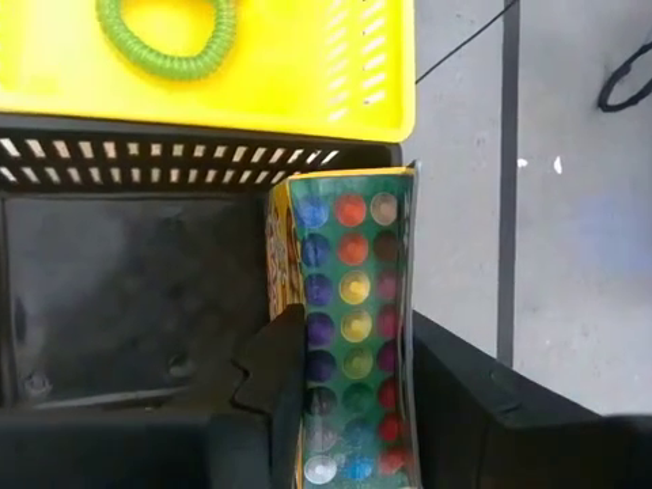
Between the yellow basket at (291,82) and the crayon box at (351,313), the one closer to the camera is the crayon box.
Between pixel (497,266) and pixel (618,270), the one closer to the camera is pixel (497,266).
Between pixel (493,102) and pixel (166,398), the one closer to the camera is pixel (166,398).
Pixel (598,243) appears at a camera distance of 1.7 metres.
